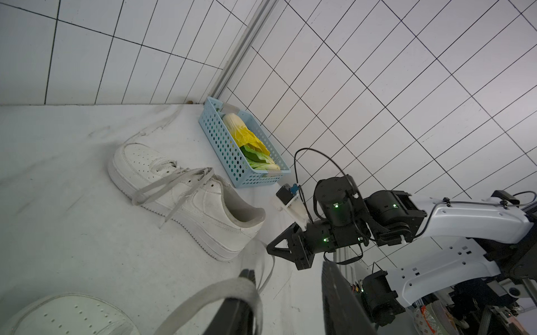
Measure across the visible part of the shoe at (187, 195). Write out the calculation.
Real size ~ 26.1 cm
Edge pixels: (117, 149), (251, 238)
Size in pixels = sqrt((251 - 117)**2 + (238 - 149)**2) = 161 px
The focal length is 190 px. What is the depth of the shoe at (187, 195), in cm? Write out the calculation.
Distance from the camera = focal length * real size / size in pixels = 190 * 26.1 / 161 = 30.8 cm
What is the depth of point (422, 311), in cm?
69.8
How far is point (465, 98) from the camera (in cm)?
51.5
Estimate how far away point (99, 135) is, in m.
0.347
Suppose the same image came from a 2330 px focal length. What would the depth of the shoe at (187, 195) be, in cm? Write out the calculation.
Distance from the camera = focal length * real size / size in pixels = 2330 * 26.1 / 161 = 377.7 cm
